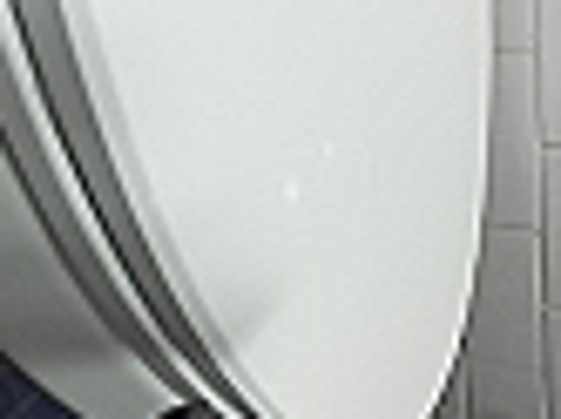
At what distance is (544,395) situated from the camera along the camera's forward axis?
583 mm

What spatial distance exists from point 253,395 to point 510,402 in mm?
461

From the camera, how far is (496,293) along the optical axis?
567 mm

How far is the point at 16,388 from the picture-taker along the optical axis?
657 mm

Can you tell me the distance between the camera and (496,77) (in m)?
0.49

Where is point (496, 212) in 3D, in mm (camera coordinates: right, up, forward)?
(192, -3, 536)

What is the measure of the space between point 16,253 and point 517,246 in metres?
0.45

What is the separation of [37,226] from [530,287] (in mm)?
469

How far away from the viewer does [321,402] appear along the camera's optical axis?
0.895 feet

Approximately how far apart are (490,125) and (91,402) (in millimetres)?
388

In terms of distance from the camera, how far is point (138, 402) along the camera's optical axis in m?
0.25

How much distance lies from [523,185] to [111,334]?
0.40 m

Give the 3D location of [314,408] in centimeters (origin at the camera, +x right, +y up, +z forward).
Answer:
(1.5, -8.8, 26.9)

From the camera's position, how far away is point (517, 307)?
561 mm

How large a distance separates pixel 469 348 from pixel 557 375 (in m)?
0.08

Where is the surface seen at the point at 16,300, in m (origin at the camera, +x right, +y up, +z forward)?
(-0.091, -0.032, 0.211)

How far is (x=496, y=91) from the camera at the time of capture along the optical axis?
1.610ft

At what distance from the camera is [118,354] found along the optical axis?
0.23 m
